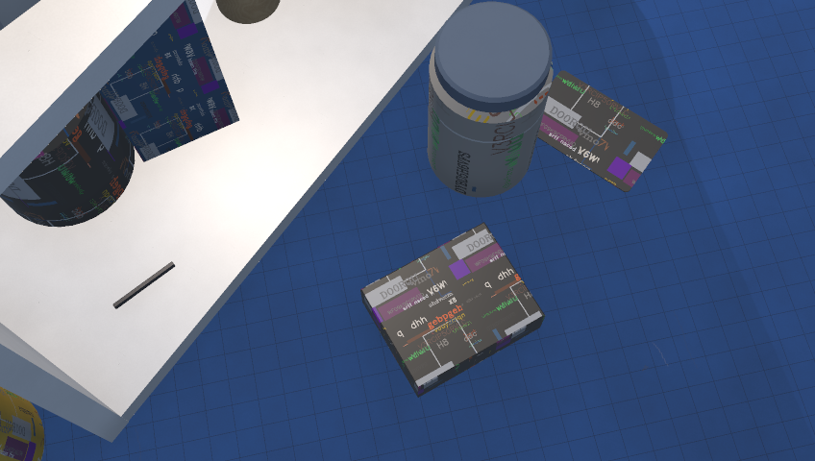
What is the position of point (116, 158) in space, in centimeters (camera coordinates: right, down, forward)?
(-17.7, -4.4, 57.3)

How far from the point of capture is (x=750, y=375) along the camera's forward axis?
22.50 inches

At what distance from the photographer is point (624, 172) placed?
0.62 meters

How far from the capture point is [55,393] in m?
0.46

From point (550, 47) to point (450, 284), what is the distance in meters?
0.15

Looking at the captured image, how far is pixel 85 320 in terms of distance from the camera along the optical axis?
1.878 ft

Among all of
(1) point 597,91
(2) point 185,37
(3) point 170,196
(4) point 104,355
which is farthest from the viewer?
(1) point 597,91

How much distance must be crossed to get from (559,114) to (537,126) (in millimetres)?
90

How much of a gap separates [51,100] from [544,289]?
13.66 inches

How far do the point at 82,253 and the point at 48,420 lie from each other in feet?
0.34

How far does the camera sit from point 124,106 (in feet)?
1.79

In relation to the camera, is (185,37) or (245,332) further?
(245,332)

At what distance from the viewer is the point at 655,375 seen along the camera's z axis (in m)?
0.57

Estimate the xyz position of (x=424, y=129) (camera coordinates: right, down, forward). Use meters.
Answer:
(0.011, -0.069, 0.635)

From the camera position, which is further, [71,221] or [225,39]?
[225,39]

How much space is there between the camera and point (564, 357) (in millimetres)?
577

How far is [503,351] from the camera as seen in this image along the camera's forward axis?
0.58 m

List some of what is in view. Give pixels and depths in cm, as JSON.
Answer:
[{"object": "jar", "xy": [487, 97], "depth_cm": 49.8}]
